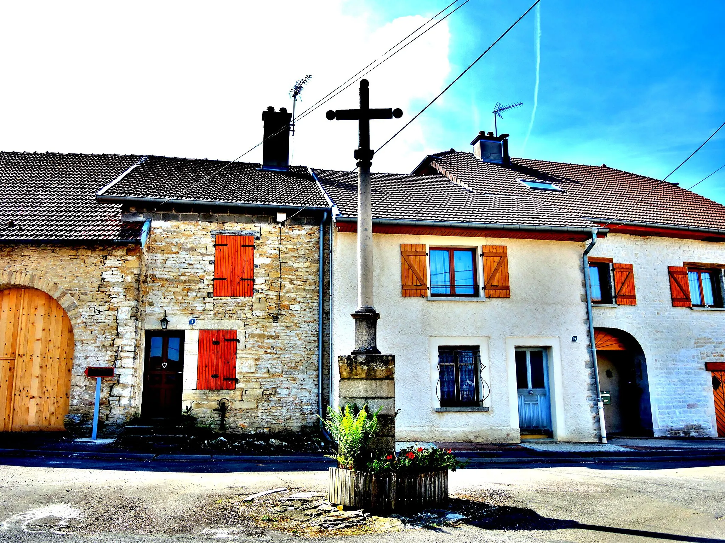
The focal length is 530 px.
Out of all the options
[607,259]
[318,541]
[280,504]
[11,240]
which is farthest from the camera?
[607,259]

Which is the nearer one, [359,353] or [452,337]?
[359,353]

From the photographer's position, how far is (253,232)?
12.1 m

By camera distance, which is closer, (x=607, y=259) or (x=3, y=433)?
(x=3, y=433)

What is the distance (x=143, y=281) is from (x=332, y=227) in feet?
14.0

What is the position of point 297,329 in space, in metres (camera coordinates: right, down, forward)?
(-1.43, 1.29, 11.76)

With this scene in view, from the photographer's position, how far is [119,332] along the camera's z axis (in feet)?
36.0

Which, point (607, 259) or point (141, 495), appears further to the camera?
point (607, 259)

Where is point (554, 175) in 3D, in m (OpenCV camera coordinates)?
(6.15, -3.07, 17.05)

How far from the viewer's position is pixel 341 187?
13.6 meters

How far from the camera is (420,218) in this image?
11789mm

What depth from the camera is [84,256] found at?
443 inches

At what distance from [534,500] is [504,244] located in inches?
278

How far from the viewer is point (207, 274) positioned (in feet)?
38.5

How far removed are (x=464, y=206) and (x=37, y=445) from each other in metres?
10.1

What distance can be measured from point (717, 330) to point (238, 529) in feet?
44.2

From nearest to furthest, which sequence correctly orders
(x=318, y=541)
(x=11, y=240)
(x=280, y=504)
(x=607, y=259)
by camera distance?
(x=318, y=541)
(x=280, y=504)
(x=11, y=240)
(x=607, y=259)

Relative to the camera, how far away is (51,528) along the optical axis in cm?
493

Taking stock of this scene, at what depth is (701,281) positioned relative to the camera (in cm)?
1417

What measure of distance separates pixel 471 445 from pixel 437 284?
3533 mm

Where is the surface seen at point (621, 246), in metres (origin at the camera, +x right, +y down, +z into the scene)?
(6.55, -0.63, 13.47)

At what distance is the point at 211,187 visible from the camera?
13.0 m

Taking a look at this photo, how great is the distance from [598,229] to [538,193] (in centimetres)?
269
